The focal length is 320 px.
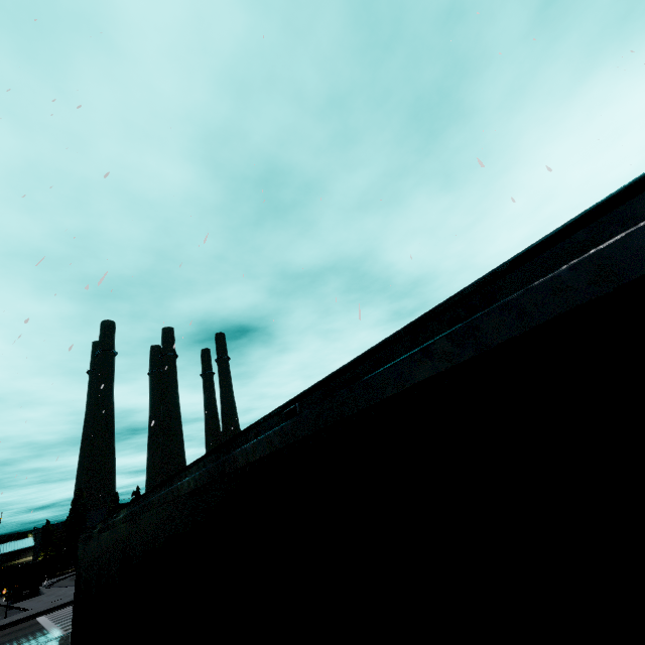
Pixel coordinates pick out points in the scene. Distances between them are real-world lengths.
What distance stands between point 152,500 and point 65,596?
42443mm

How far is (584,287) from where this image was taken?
861 mm

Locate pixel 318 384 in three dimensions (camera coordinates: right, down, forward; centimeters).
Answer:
(-2, 32, 167)

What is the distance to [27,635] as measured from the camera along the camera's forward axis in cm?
1889

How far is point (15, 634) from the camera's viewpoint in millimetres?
20234

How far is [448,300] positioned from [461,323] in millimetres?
94

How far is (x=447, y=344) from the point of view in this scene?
1.14 meters

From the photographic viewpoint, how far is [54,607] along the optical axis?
25328 millimetres

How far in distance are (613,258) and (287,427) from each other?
5.15 ft

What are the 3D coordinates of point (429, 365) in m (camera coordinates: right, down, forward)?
(0.39, 0.16, 1.18)

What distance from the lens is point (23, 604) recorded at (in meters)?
33.8

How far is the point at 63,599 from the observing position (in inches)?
1126

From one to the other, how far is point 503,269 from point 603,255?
25cm

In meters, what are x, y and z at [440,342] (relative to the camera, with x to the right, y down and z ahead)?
(0.43, 0.07, 1.16)

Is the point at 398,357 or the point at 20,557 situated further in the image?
the point at 20,557

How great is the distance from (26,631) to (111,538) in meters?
26.4

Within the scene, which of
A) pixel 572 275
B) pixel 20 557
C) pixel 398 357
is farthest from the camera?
pixel 20 557

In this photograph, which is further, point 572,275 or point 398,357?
point 398,357

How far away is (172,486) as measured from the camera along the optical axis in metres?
3.25

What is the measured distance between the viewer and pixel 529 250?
972 millimetres

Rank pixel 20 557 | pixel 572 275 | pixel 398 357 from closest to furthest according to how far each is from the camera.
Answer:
pixel 572 275, pixel 398 357, pixel 20 557

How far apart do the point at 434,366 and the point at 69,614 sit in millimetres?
33792
